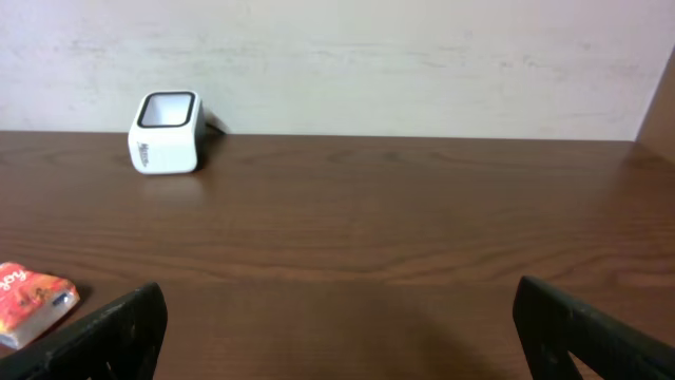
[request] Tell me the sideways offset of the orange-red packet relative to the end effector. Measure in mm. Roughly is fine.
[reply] Around 224 mm to the left.
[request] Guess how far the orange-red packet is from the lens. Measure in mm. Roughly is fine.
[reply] 256 mm from the camera.
